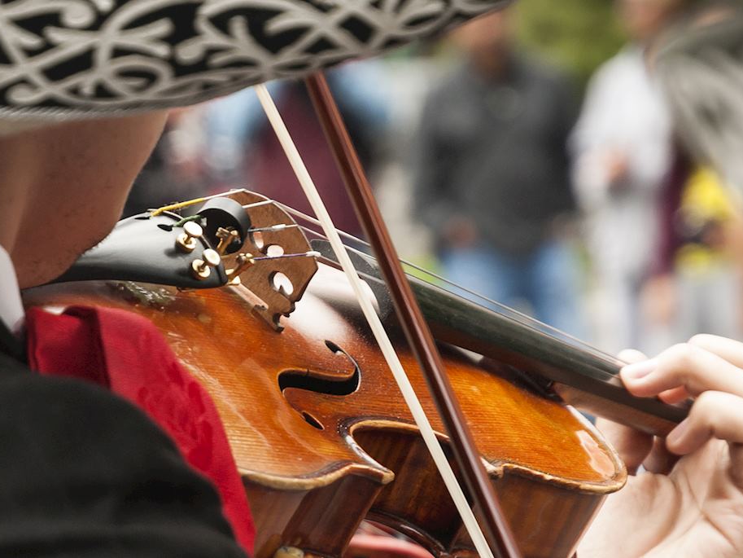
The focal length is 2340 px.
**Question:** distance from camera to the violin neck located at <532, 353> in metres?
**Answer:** It's about 1.274 m away.

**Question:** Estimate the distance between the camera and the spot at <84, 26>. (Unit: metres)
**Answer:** About 0.819 m.

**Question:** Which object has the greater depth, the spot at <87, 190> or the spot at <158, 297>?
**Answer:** Probably the spot at <158, 297>.

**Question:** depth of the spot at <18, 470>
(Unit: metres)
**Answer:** The spot at <18, 470> sits about 0.840 m away.

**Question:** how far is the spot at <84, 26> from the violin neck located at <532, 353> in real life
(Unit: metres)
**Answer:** Roughly 0.519 m in a straight line.

